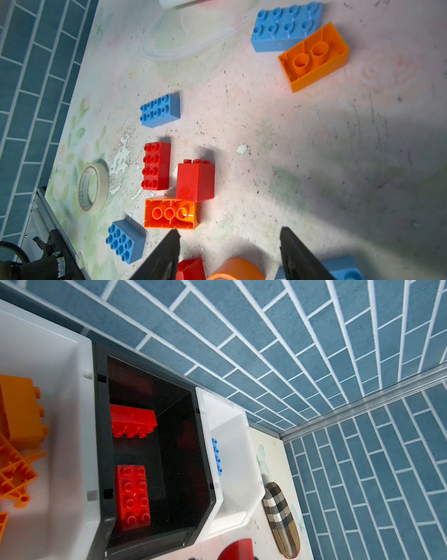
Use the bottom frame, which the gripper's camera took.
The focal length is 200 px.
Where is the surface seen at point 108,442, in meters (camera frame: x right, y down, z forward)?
(-0.088, 0.017, 0.154)

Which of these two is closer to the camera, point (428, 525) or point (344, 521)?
point (428, 525)

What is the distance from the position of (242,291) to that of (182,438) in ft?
0.603

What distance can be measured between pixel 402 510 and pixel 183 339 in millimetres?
657

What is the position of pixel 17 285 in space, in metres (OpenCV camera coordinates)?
(-0.207, -0.125, 0.220)

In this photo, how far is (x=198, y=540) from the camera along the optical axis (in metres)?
0.232

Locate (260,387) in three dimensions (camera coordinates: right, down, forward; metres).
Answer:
(0.081, -0.064, 0.461)

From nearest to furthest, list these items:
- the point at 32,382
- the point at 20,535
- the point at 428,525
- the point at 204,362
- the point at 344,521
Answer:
the point at 20,535 < the point at 32,382 < the point at 204,362 < the point at 428,525 < the point at 344,521

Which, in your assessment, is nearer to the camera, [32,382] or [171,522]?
[32,382]

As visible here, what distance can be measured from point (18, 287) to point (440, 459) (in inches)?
32.54

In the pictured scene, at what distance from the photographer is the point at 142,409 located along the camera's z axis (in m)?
0.248

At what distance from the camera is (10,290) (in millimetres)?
222

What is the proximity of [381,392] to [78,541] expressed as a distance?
0.730 metres

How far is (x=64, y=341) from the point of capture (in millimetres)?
164

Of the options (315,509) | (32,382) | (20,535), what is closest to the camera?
(20,535)

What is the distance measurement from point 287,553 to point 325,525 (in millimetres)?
272

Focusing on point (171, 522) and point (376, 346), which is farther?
point (376, 346)

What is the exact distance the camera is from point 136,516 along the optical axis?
7.99 inches

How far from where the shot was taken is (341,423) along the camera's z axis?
0.658m

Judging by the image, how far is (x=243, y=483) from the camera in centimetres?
32.7

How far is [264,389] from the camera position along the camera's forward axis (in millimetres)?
470

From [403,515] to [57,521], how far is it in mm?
719

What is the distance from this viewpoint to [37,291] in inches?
8.94
